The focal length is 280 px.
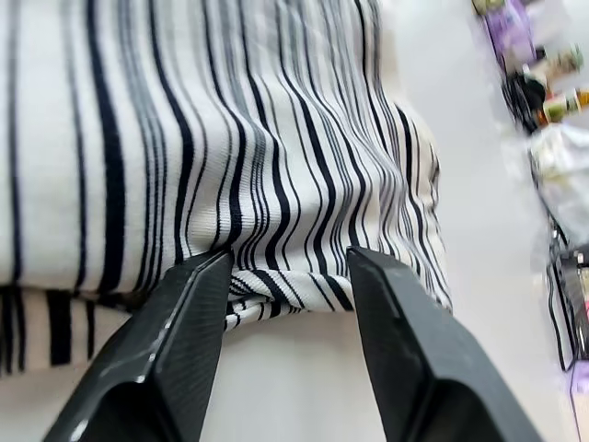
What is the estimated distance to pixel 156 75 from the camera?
0.261 feet

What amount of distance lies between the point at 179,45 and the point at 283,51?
1.95 inches

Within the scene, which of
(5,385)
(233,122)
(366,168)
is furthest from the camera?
(366,168)

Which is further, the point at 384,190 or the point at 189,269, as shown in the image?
the point at 384,190

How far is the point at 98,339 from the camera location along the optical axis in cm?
7.1

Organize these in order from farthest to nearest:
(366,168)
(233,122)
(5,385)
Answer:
(366,168) > (233,122) > (5,385)

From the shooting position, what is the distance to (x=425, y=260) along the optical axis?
181mm

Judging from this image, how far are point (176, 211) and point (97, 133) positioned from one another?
0.082 ft

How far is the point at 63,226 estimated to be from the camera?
6.0cm

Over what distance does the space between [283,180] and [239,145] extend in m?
0.02

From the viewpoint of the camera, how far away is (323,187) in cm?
11.3

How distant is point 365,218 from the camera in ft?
0.44

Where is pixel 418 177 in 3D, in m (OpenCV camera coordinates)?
(0.085, -0.041, 0.190)

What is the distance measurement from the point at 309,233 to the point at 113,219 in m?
0.07

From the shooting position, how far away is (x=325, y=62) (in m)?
0.14

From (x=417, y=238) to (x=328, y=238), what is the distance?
0.295 feet

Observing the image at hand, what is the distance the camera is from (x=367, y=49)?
16.5 centimetres

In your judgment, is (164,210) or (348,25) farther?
(348,25)

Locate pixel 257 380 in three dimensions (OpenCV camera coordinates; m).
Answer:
(-0.013, 0.051, 0.099)

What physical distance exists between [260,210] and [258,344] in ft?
0.16

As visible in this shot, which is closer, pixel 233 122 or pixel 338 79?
pixel 233 122

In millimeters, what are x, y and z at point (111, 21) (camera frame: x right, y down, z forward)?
(-48, -57, 73)

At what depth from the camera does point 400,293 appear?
6.5cm
